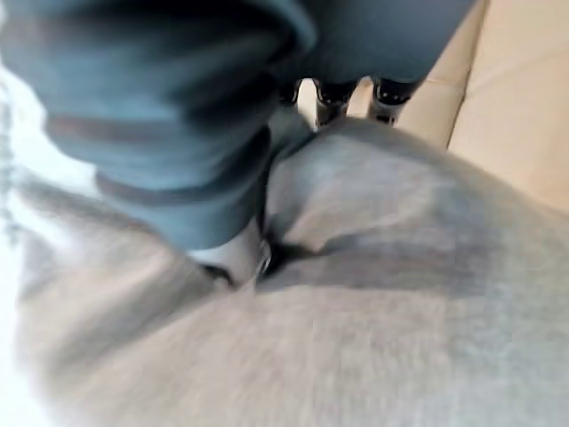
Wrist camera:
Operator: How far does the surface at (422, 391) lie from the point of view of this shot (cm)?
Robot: Close to 7.3 cm.
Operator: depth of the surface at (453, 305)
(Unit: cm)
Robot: The depth is 8.0 cm.
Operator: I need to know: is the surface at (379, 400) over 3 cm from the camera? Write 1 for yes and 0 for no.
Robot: 1
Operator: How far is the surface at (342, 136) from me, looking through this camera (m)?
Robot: It's roughly 0.104 m from the lens.
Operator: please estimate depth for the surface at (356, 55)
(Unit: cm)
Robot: 7.2 cm or so.
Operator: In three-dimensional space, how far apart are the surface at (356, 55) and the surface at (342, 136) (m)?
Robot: About 0.034 m.
